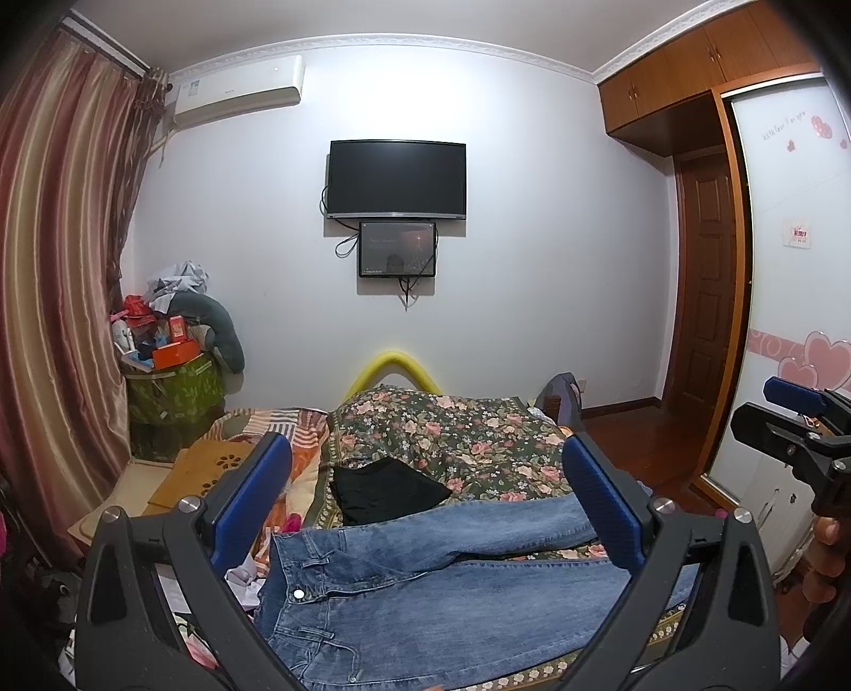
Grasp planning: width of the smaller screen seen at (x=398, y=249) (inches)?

I'd put it at 16.3 in.

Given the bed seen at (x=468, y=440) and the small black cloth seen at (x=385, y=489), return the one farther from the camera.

The bed is farther.

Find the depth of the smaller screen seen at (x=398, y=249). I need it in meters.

Approximately 1.646 m.

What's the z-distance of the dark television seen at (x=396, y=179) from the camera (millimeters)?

It's roughly 1560 mm from the lens.

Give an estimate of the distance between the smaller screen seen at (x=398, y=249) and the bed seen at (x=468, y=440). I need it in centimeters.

Roughly 108.3 cm in a straight line.

